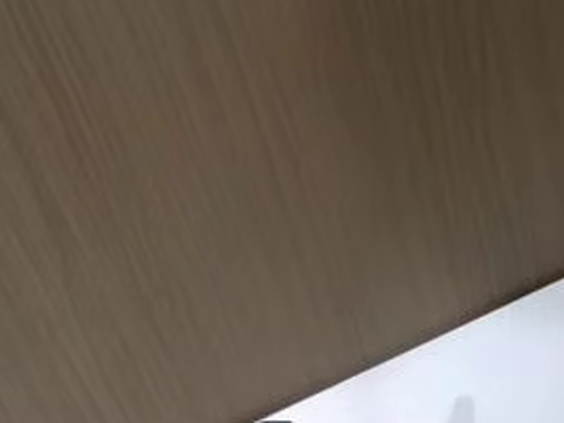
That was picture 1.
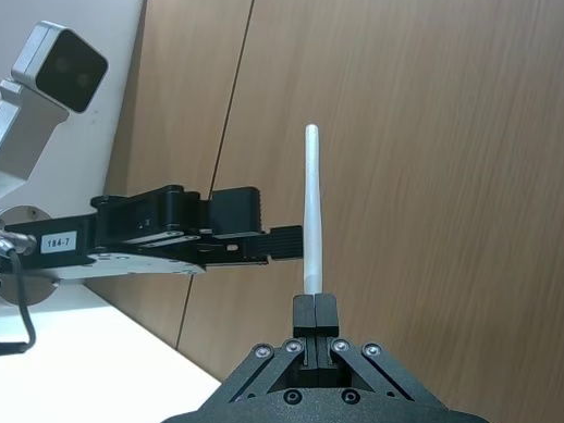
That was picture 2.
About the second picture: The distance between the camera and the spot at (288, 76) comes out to 632 mm.
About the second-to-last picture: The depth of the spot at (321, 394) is 401 mm.
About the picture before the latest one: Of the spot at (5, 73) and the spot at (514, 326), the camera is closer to the spot at (5, 73).
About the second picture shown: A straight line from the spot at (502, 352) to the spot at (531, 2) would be 353 mm long.
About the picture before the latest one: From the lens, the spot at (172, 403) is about 385 mm away.
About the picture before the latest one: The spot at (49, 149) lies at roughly 338 mm from the camera.
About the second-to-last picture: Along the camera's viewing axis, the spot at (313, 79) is 361 mm out.
